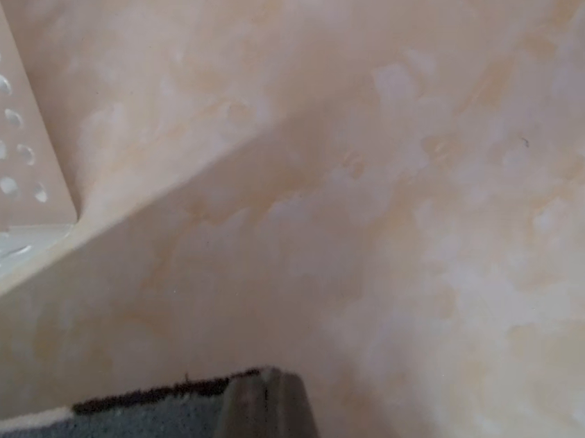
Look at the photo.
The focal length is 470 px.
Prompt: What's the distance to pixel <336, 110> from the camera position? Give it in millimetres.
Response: 172

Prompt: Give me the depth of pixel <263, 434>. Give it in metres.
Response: 0.080

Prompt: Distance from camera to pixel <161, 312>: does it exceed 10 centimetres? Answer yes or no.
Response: yes

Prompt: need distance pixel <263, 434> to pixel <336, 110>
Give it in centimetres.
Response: 11.7

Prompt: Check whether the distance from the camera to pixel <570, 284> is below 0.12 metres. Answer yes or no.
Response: no

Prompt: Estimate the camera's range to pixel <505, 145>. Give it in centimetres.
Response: 16.2

